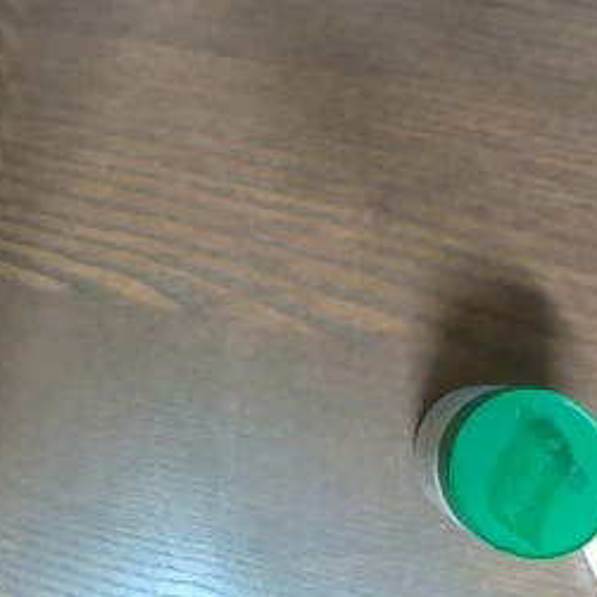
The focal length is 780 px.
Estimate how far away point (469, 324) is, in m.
0.392
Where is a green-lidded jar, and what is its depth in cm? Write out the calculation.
Position in the image: (512, 448)
Edge pixels: (480, 539), (554, 392)
Span in the image = √((554 - 480)² + (539 - 392)²) = 165 px
True span ≈ 6.4 cm
Distance from the camera = focal length × true span / span in the image = 780 × 6.4 / 165 = 30.3 cm
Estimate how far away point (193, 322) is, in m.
0.402
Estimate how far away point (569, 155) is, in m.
0.402
